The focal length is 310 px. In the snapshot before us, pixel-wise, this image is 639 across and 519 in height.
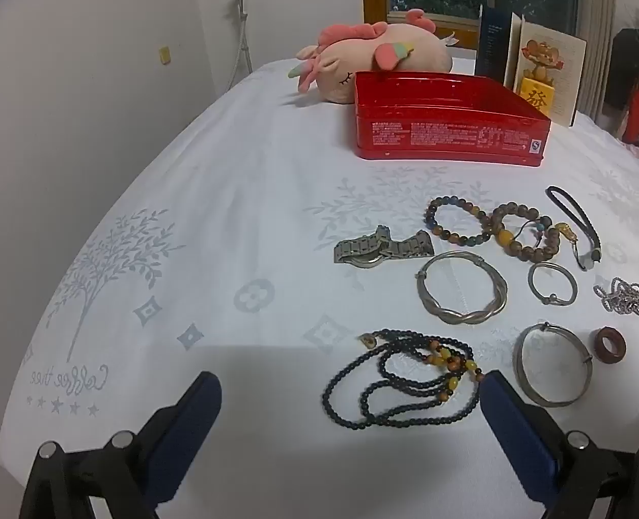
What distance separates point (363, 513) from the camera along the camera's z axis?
0.118 metres

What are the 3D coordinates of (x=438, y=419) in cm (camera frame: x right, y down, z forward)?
(6.5, 8.8, 14.7)

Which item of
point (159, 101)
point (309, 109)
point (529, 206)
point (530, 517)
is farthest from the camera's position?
point (159, 101)

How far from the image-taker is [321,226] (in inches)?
11.01

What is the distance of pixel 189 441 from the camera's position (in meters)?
0.078

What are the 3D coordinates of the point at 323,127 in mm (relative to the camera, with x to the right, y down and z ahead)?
(2, -204, 453)

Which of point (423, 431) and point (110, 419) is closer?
point (423, 431)

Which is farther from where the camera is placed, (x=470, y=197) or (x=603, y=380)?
(x=470, y=197)

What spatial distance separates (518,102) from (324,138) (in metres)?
0.302

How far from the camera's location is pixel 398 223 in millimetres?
268

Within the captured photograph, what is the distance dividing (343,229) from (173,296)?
0.524 feet

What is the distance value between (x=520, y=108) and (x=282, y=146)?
0.356 metres

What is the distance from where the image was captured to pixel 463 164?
33.5 cm

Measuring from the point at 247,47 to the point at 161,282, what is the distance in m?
1.874

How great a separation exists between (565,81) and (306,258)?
1.974ft

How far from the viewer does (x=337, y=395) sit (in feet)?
0.554

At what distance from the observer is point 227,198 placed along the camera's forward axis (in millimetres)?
343

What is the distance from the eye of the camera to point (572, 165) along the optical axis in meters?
0.330

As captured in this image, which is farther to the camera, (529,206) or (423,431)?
(529,206)

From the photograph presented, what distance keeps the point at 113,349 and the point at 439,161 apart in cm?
39.3

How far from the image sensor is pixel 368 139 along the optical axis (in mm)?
341

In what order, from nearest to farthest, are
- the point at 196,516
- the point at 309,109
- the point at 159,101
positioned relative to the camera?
the point at 196,516
the point at 309,109
the point at 159,101

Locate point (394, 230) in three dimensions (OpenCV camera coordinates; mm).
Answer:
(64, -25, 263)
